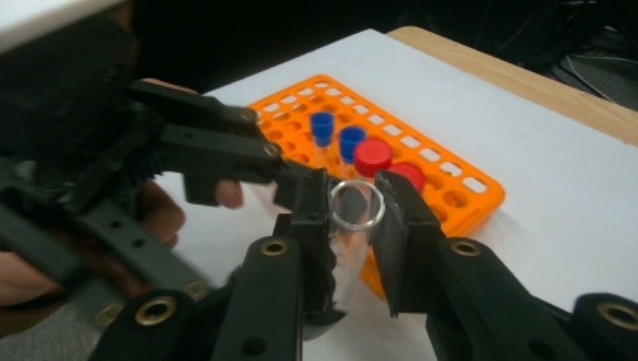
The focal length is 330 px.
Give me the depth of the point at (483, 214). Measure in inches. 9.3 inches
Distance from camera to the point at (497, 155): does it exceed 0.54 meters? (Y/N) N
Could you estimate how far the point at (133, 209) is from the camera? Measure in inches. 5.2 inches
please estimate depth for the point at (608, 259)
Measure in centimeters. 24.9 centimeters
